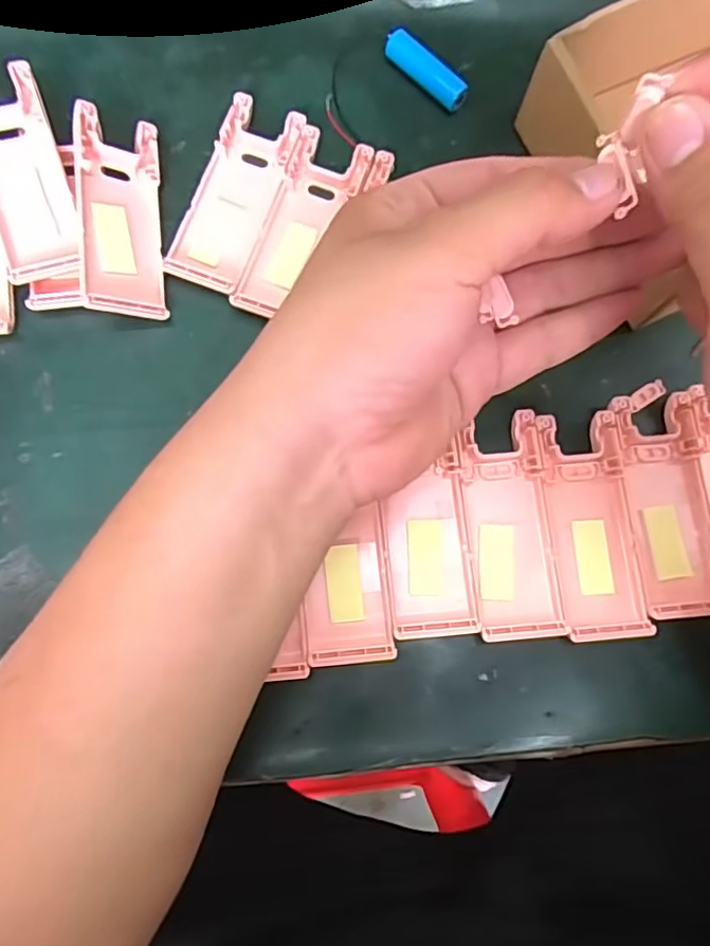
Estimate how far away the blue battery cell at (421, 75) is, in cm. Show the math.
Opposite edges: (387, 37), (463, 102)
Physical size ≈ 5.3 cm
Size in the image = √((463 − 387)² + (102 − 37)²) = 100 px
Focal length ≈ 610 px
Distance = focal length × physical size / size in the image = 610 × 5.3 / 100 = 32.3 cm
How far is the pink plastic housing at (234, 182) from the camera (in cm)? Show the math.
Opposite edges: (252, 97), (175, 277)
Physical size ≈ 9.9 cm
Size in the image = √((252 − 175)² + (277 − 97)²) = 196 px
Distance = focal length × physical size / size in the image = 610 × 9.9 / 196 = 30.8 cm
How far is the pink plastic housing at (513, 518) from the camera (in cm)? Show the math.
Opposite edges: (515, 420), (545, 638)
Physical size ≈ 10.2 cm
Size in the image = √((545 − 515)² + (638 − 420)²) = 220 px
Distance = focal length × physical size / size in the image = 610 × 10.2 / 220 = 28.3 cm
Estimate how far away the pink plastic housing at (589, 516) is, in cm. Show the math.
Opposite edges: (551, 417), (606, 641)
Physical size ≈ 10.7 cm
Size in the image = √((606 − 551)² + (641 − 417)²) = 231 px
Distance = focal length × physical size / size in the image = 610 × 10.7 / 231 = 28.3 cm
